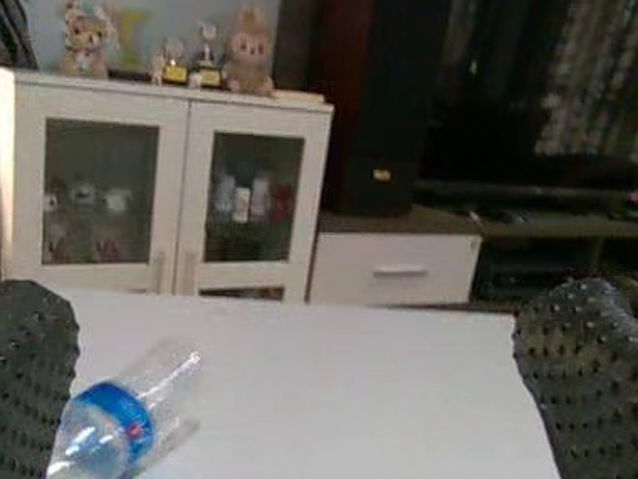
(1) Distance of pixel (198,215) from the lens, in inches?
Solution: Around 53.3 in
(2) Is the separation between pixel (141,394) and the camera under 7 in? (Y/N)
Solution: N
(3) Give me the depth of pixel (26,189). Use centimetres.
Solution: Around 118.3 cm
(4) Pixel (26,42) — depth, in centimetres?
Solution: Around 133.9 cm
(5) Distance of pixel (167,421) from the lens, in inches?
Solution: Around 17.0 in
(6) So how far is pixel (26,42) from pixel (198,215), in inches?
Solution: Around 19.7 in
